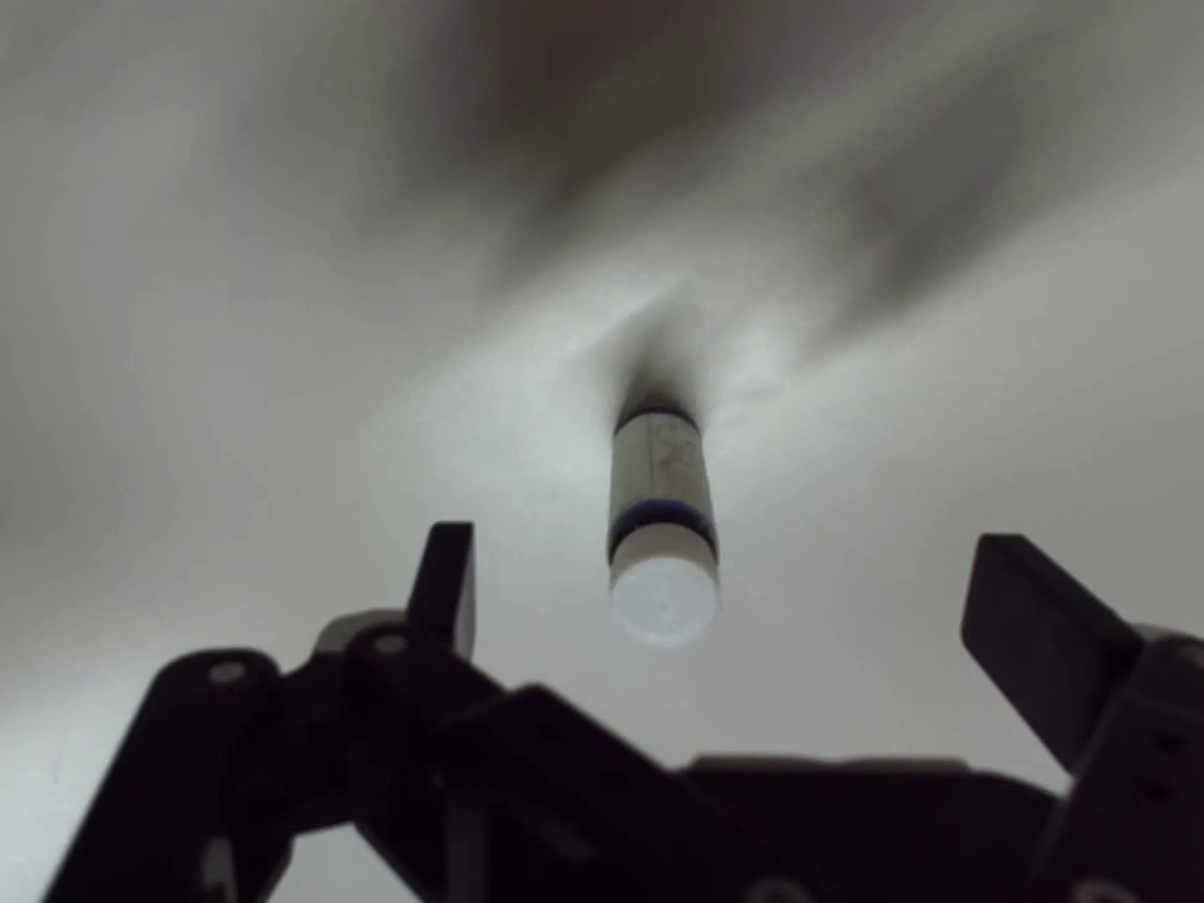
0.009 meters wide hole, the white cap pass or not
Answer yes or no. No
